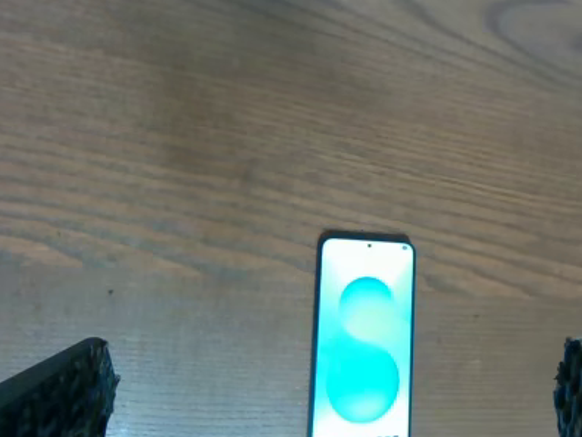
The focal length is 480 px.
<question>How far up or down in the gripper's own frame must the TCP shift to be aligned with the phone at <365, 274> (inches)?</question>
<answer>down 5.0</answer>
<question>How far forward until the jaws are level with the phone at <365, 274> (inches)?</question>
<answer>8.6</answer>
